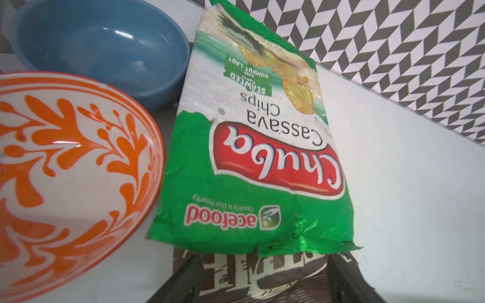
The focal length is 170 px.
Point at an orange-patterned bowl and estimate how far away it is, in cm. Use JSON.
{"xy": [65, 170], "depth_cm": 13.2}
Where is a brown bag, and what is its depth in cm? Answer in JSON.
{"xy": [262, 273], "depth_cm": 13.1}
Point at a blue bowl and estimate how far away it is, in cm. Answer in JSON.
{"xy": [99, 47], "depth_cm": 18.9}
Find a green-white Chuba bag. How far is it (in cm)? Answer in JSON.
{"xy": [249, 162], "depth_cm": 13.7}
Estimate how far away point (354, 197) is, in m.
0.236
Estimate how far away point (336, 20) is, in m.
0.275
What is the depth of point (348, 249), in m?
0.157
